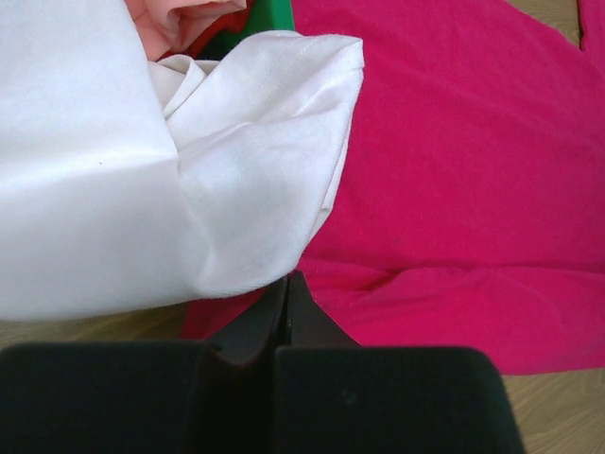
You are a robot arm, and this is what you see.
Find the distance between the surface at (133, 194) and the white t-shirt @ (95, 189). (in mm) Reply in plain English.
Going straight from the surface at (133, 194) to the white t-shirt @ (95, 189) covers 14 mm.
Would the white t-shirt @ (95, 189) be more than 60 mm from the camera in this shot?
Yes.
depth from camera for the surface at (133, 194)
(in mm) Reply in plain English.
The surface at (133, 194) lies at roughly 105 mm from the camera.
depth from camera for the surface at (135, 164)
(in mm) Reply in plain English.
From the viewpoint of this photo, the surface at (135, 164) is 122 mm away.
